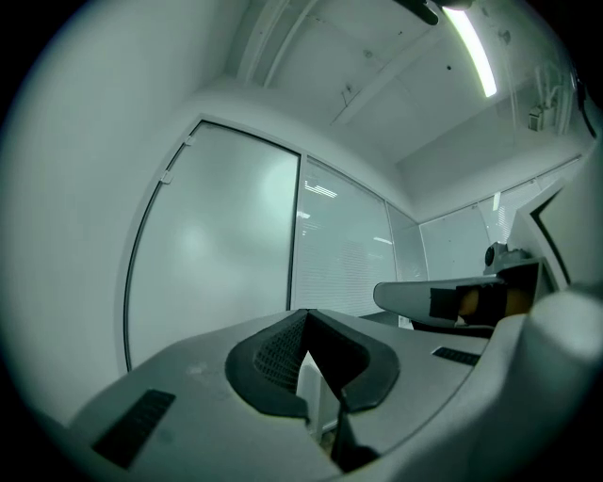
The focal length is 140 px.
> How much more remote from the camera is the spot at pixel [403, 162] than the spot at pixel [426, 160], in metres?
Taking the spot at pixel [426, 160] as the reference, the spot at pixel [403, 162] is farther away by 0.463 meters.
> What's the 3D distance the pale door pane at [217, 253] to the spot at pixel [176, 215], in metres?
The pale door pane at [217, 253] and the spot at pixel [176, 215] are 0.323 meters apart.
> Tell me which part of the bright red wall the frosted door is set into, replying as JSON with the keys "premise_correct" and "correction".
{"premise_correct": false, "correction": "The wall around the frosted door is pale white, not bright red."}
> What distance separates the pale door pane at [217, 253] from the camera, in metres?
Relative to the camera, the pale door pane at [217, 253] sits at a depth of 0.700 meters.
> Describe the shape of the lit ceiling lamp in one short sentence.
It is a long, narrow strip that looks slightly curved through the lens.
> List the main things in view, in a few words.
Frosted door, glass panels, ceiling light, white walls, gripper, robot arm
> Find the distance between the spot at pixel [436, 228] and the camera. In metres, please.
The estimated depth of the spot at pixel [436, 228] from the camera is 2.081 meters.
